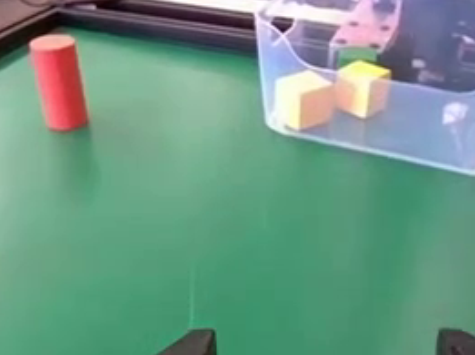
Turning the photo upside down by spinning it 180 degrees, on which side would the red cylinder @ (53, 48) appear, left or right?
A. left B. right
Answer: B
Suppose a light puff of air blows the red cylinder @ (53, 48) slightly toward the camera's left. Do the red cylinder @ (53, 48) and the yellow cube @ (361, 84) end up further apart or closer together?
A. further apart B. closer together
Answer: A
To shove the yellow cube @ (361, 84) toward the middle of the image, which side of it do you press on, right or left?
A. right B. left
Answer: A
